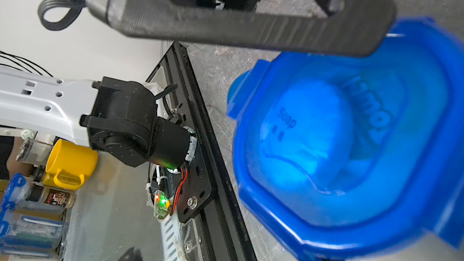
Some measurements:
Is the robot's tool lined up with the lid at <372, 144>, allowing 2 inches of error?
no
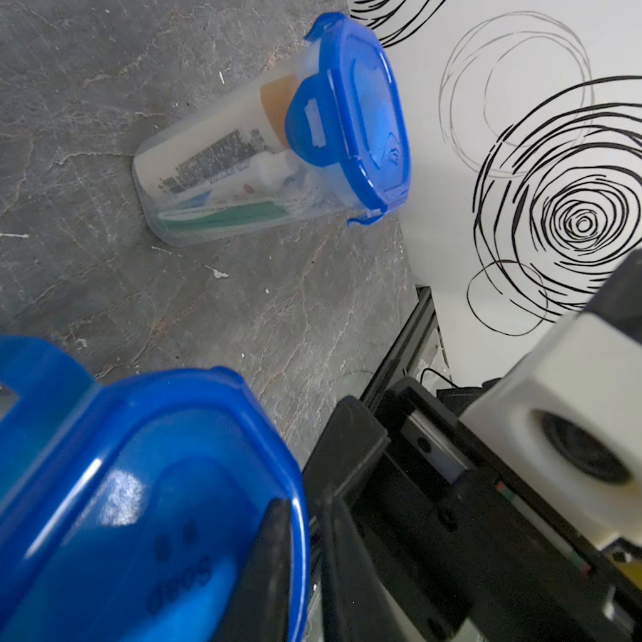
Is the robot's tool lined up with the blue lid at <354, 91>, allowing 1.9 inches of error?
no
